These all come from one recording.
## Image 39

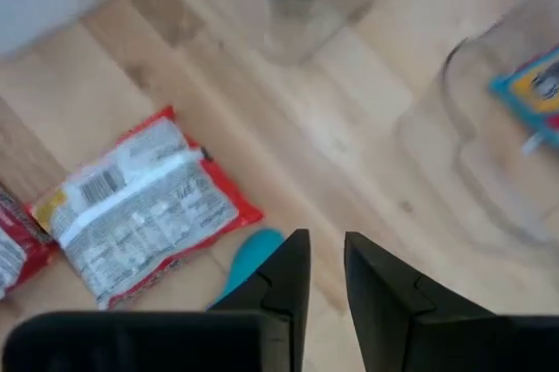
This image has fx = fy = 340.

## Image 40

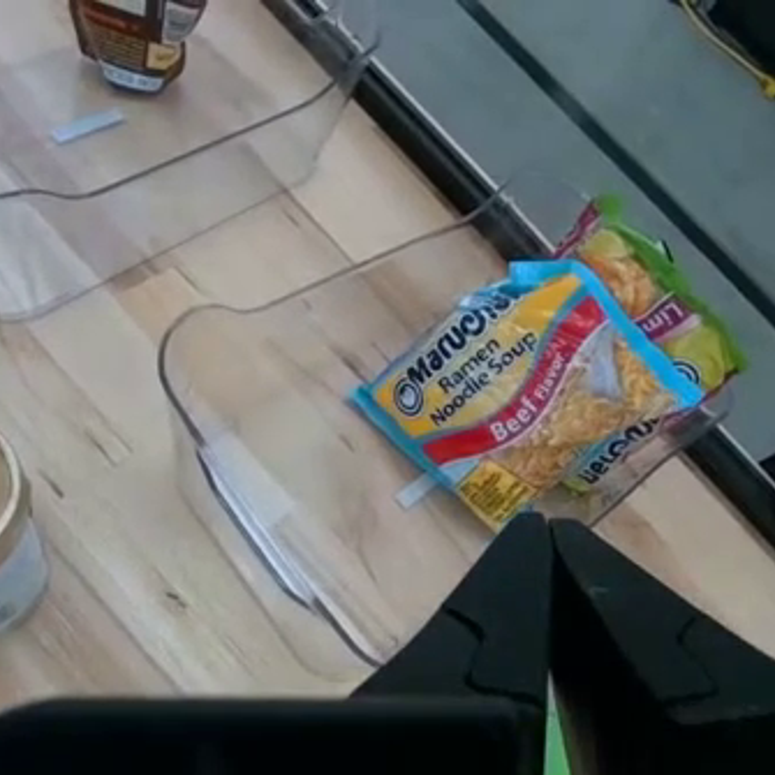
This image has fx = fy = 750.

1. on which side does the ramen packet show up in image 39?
Left
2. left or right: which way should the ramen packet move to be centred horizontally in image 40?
Left
